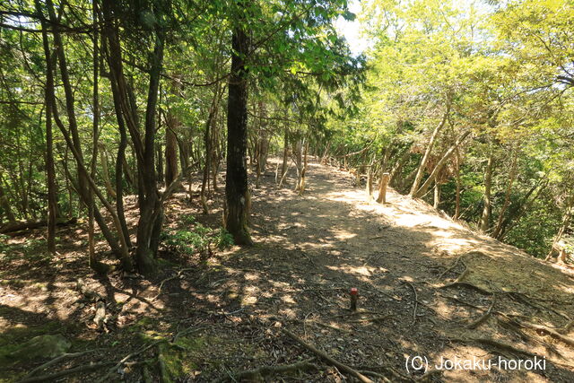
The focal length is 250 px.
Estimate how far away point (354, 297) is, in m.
4.164
